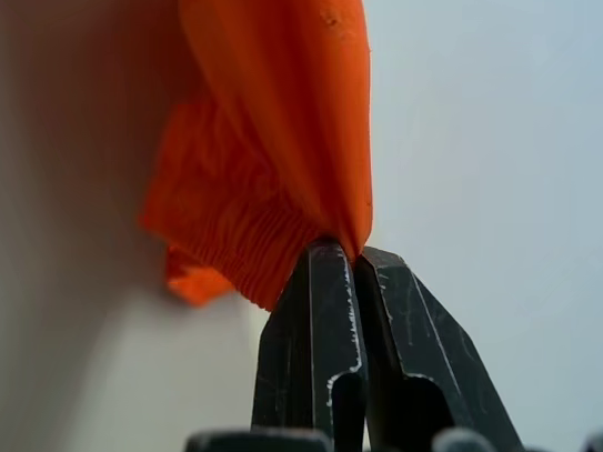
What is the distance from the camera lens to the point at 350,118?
84 millimetres

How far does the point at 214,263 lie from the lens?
0.420ft

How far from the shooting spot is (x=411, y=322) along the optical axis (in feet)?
0.215

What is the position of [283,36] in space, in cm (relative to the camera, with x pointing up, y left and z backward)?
(3.4, 0.3, -7.9)

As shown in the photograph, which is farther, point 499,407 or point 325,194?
point 325,194

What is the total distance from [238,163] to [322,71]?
0.048 meters

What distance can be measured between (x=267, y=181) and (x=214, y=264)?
3.2 centimetres

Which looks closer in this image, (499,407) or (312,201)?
(499,407)

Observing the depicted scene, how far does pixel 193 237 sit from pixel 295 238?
4.3cm

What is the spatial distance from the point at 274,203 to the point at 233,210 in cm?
1.8

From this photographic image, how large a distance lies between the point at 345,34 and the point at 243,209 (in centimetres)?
5.6

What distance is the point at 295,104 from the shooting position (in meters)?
0.082

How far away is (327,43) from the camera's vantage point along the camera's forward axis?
0.255 ft

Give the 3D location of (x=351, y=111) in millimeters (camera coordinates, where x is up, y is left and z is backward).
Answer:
(22, -10, -84)

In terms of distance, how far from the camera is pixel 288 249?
0.106 meters

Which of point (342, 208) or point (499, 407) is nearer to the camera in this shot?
point (499, 407)

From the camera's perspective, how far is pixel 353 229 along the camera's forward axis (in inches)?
3.37

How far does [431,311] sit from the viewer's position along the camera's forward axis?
68 mm

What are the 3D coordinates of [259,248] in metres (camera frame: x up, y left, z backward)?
(-0.006, 0.011, -0.114)

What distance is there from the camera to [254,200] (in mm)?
118

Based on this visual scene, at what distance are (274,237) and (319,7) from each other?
0.054 meters
